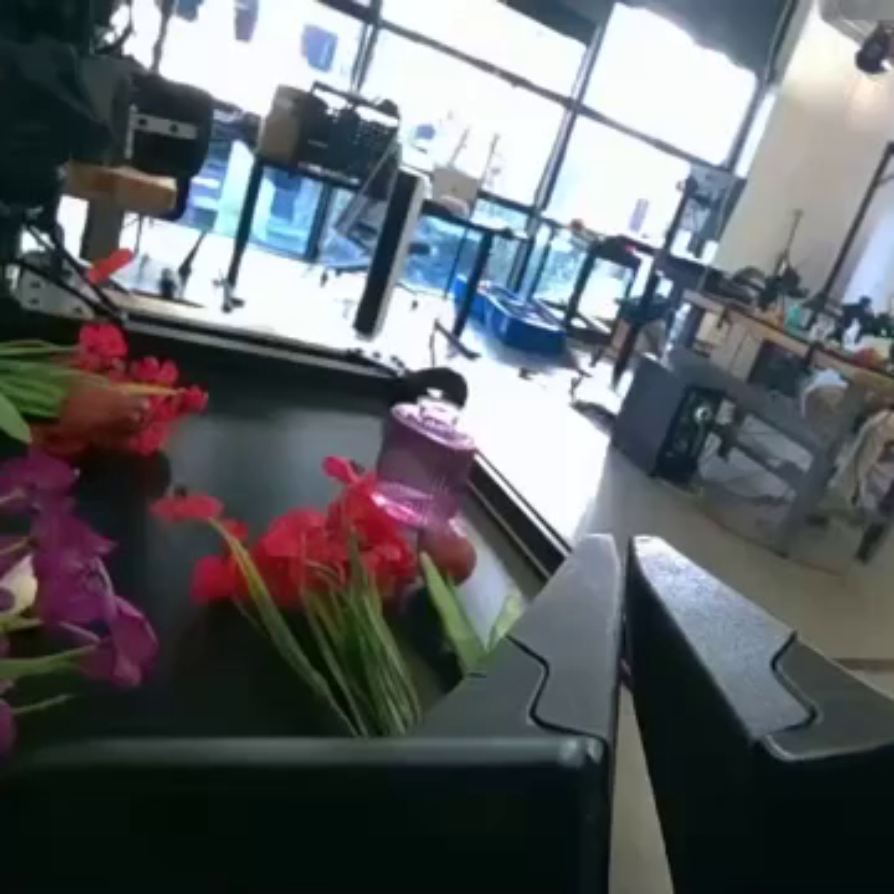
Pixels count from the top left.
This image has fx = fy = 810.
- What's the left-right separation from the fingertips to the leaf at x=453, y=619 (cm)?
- Left 6.8 cm.
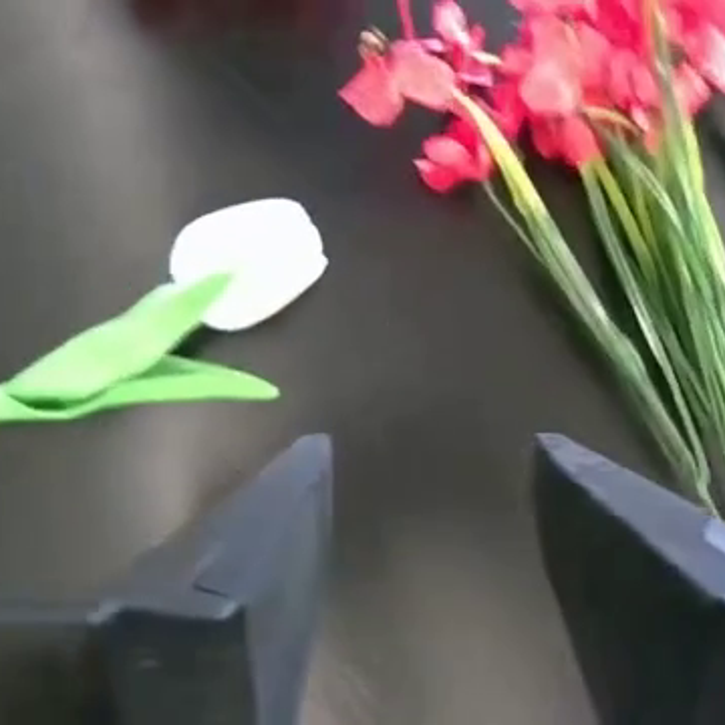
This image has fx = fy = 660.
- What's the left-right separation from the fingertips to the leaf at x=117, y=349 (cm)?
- Left 8.8 cm.
